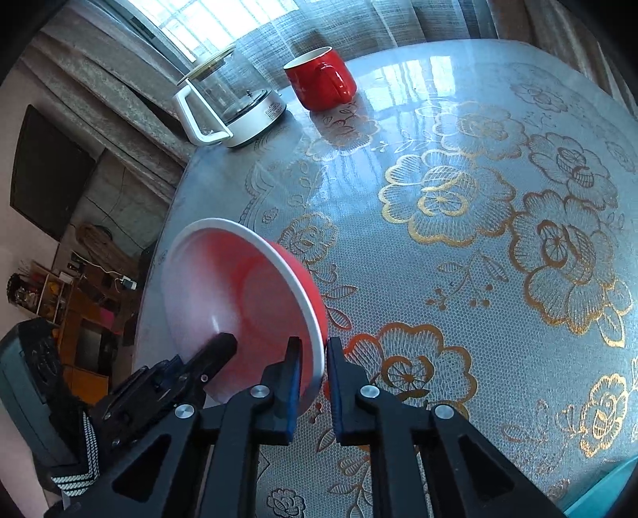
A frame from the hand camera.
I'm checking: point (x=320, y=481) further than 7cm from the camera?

Yes

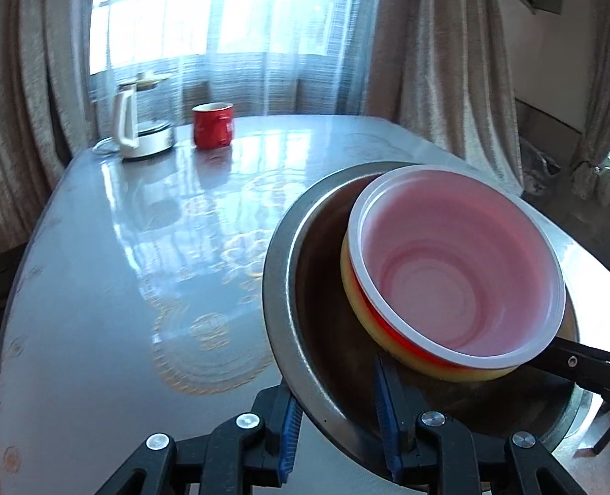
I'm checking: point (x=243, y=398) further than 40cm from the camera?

No

